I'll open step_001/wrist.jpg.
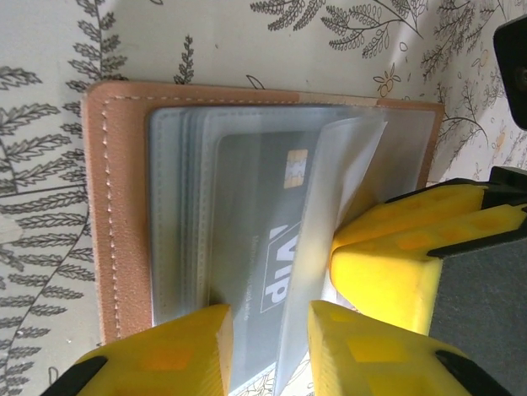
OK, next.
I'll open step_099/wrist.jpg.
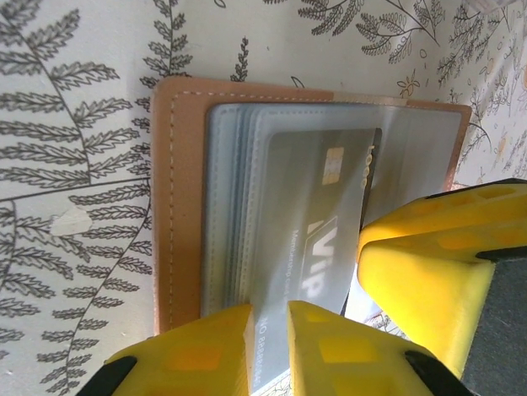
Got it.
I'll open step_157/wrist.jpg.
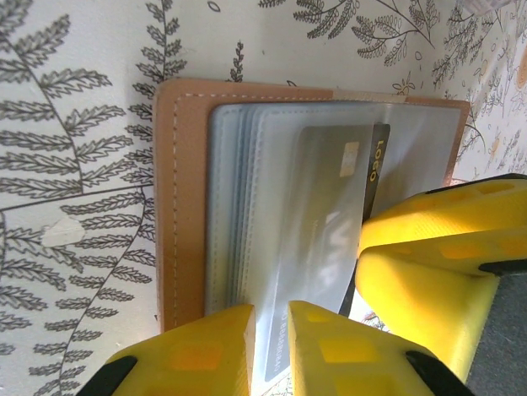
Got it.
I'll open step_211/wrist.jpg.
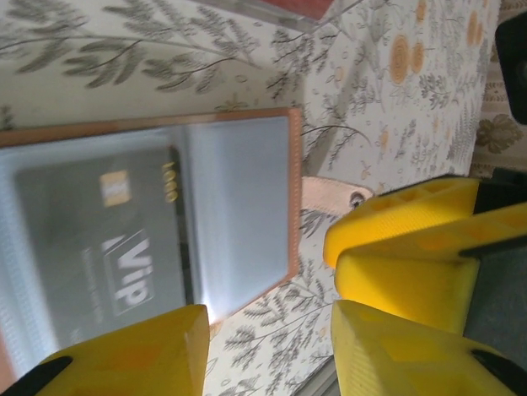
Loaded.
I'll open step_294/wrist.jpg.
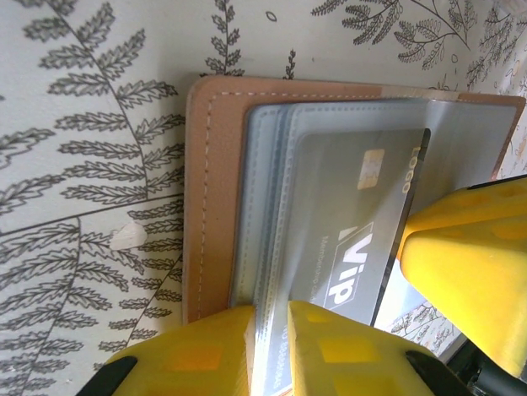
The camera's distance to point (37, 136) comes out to 5 centimetres.
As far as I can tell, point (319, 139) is 8 centimetres from the camera.
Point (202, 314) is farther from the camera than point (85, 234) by 2 centimetres.
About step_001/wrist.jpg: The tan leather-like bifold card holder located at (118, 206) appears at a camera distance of 7 centimetres.
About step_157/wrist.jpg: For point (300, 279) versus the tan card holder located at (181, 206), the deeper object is point (300, 279).
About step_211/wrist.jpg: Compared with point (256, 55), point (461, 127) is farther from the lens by 31 centimetres.
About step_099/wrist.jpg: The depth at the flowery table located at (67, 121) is 6 centimetres.
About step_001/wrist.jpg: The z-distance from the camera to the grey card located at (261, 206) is 9 centimetres.
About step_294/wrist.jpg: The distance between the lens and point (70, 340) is 7 centimetres.
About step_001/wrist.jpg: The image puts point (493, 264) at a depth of 9 centimetres.
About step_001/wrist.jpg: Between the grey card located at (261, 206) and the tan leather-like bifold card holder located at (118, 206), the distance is 4 centimetres.
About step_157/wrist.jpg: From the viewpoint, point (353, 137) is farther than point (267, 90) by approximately 2 centimetres.
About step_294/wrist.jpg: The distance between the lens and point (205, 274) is 8 centimetres.
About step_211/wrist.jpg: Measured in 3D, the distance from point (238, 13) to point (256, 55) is 2 centimetres.
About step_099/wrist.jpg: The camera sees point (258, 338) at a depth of 10 centimetres.
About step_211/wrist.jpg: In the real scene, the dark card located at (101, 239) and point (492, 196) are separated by 15 centimetres, point to point.
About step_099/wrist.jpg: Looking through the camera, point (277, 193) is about 9 centimetres away.
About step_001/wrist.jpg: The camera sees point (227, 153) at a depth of 8 centimetres.
